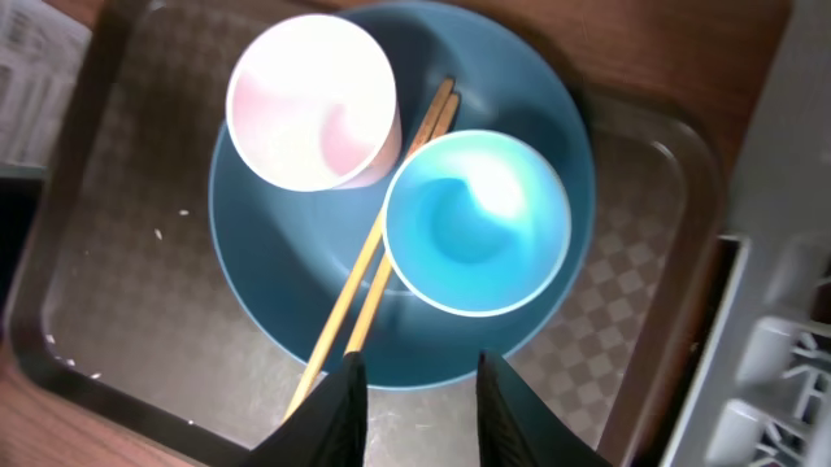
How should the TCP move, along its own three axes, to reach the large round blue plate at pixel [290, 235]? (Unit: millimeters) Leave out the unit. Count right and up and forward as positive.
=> -78, -42, 170
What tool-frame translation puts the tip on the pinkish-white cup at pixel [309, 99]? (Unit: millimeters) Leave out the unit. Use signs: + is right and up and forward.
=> -58, 41, 171
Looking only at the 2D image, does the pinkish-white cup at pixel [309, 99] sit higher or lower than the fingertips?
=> higher
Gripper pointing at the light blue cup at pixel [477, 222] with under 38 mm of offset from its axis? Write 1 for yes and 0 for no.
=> 0
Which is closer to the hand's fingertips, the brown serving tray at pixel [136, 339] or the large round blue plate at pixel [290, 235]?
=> large round blue plate
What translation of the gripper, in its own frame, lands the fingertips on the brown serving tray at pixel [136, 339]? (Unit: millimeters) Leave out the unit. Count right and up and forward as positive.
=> -192, -117, 159
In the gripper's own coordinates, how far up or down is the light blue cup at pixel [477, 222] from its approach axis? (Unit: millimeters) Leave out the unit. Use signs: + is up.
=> -30
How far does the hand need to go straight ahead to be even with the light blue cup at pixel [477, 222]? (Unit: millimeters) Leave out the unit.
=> 164
